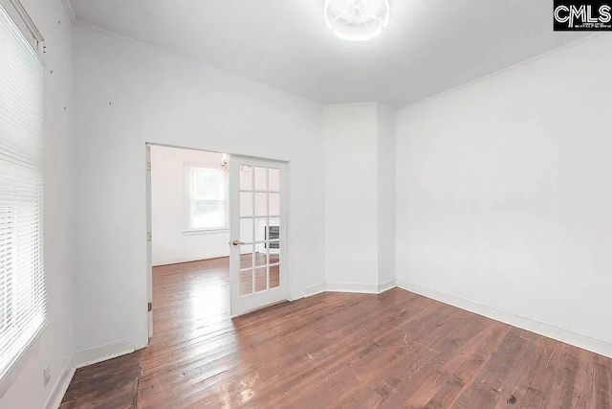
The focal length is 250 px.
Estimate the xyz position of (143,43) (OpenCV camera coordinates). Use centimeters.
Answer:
(-160, -158, 251)

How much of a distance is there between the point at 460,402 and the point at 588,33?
338 cm

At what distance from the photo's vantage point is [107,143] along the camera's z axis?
2316 mm

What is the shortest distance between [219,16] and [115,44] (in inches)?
41.9

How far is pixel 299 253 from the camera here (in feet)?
12.2

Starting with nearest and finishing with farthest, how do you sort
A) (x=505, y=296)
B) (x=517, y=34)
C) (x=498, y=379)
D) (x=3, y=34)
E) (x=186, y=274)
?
(x=3, y=34)
(x=498, y=379)
(x=517, y=34)
(x=505, y=296)
(x=186, y=274)

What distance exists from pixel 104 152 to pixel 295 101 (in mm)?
2407

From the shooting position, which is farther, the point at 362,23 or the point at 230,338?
the point at 230,338

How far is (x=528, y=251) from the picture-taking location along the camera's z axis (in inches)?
110

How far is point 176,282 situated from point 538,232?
17.2 feet

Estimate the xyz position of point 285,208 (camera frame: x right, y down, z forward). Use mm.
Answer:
(-292, 54, 3621)

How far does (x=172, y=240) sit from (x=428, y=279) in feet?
17.8

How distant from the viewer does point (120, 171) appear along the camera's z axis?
237 cm

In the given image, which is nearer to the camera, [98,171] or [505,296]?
[98,171]

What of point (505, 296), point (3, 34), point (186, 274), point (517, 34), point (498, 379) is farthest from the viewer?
point (186, 274)

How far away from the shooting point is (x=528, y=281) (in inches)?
110

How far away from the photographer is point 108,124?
7.61ft

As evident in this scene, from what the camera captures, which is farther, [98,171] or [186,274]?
[186,274]

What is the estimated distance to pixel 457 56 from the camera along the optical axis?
8.93 feet

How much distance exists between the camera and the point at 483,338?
2.61 meters

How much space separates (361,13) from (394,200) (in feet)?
9.34

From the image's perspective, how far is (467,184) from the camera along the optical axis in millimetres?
3354

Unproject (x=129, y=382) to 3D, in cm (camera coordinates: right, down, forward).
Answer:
(-138, 139, 199)
